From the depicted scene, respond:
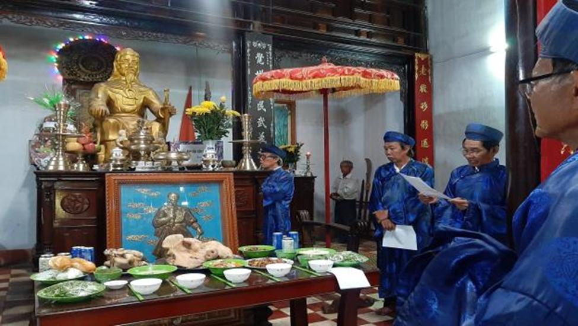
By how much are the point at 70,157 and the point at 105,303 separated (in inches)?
103

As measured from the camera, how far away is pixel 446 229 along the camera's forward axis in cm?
98

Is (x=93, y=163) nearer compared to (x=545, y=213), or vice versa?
(x=545, y=213)

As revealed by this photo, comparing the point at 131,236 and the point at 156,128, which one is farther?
the point at 156,128

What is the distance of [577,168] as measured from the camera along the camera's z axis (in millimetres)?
740

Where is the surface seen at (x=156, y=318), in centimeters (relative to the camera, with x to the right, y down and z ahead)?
(-49, 57, 171)

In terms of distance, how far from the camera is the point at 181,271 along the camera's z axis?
83.7 inches

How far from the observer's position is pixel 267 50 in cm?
573

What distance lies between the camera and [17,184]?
19.2ft

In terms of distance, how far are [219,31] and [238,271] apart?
13.8ft

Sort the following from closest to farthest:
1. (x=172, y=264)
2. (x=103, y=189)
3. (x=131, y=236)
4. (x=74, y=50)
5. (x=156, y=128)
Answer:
(x=172, y=264) → (x=131, y=236) → (x=103, y=189) → (x=156, y=128) → (x=74, y=50)

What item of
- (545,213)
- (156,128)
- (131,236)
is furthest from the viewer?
(156,128)

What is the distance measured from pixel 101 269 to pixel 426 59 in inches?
233

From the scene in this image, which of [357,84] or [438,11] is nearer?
[357,84]

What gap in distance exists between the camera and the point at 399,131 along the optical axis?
24.2 ft

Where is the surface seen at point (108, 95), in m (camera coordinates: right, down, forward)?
(-1.78, -0.66, 4.60)

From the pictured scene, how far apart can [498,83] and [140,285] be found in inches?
213

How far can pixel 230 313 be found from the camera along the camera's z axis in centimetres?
304

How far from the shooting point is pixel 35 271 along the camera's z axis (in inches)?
159

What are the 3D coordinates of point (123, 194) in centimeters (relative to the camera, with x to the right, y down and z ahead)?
(-104, 20, 294)

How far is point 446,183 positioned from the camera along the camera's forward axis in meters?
6.68

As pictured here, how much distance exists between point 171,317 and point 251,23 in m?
4.53

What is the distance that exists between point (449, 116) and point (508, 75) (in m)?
4.29
